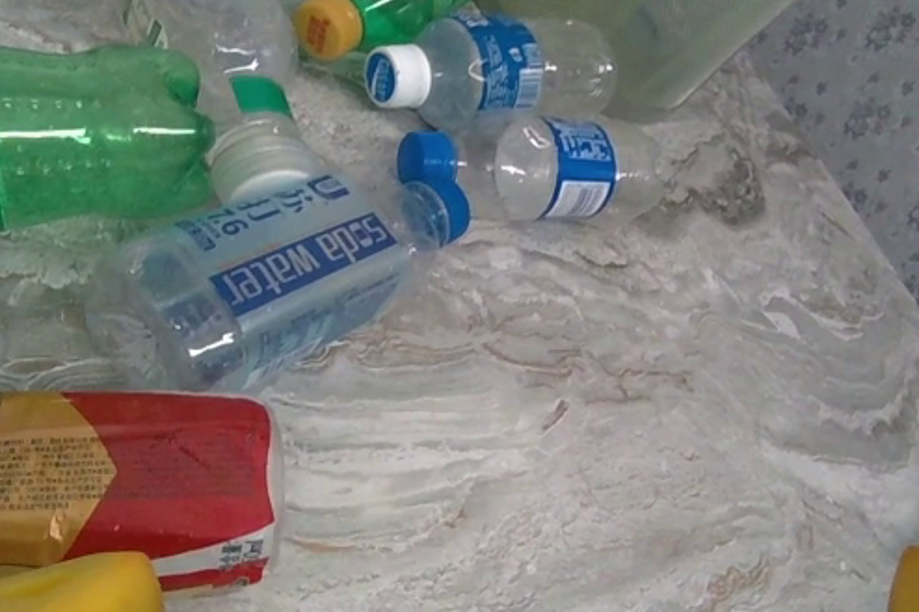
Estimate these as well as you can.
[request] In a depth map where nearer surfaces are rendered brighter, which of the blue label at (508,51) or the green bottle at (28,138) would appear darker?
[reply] The blue label
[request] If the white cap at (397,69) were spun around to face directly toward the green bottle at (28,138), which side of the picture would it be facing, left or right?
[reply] Left
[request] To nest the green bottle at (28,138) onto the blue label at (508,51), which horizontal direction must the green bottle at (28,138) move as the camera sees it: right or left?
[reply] Right
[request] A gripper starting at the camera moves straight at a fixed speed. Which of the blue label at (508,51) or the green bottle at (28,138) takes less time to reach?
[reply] The green bottle
